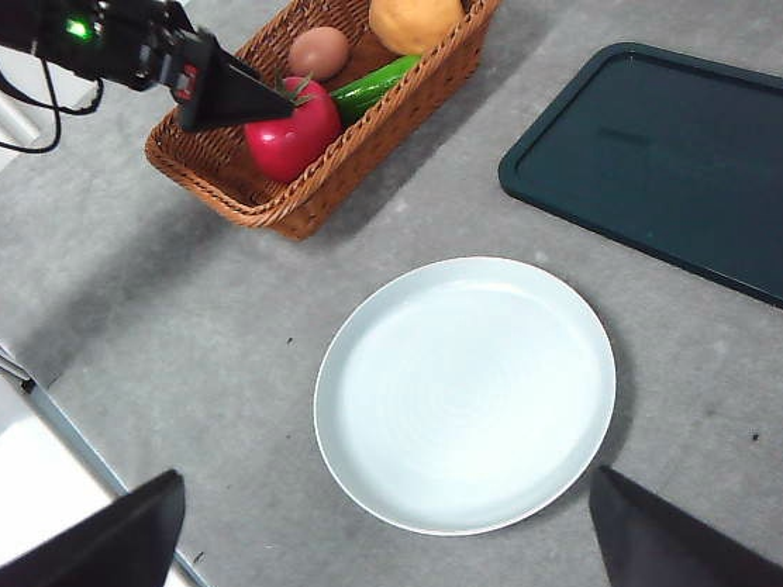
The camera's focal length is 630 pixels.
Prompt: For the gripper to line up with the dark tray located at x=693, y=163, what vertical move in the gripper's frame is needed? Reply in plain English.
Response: In gripper coordinates, the vertical delta from the gripper's pointing axis to the dark tray is 0.025 m up.

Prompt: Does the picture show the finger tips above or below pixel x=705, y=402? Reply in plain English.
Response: In the picture, the finger tips are below pixel x=705, y=402.

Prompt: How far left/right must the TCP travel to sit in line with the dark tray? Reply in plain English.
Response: The left/right displacement of the dark tray relative to the tool tip is 0.204 m right.

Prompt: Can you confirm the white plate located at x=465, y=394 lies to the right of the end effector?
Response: yep

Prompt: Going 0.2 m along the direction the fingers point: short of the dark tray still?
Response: yep

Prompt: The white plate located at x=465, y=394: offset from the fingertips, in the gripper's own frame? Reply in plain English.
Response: In the end effector's own frame, reaching the white plate located at x=465, y=394 takes a move of 0.048 m right, 0.106 m down and 0.252 m forward.

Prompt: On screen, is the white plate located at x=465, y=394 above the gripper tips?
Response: Yep.

